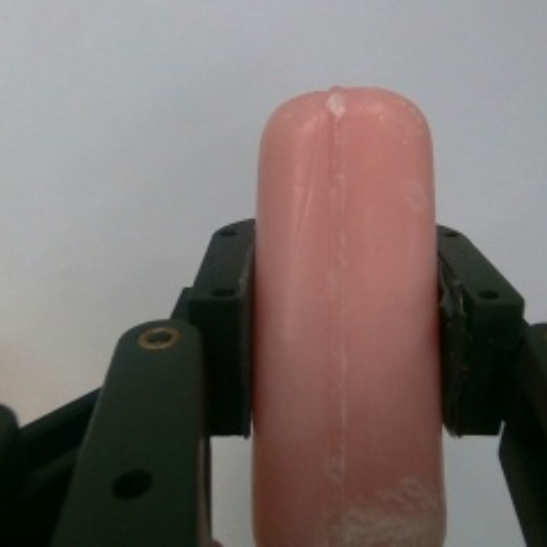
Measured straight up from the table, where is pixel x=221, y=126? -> 0 millimeters
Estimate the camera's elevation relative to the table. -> 203 millimeters
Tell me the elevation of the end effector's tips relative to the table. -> 102 millimeters
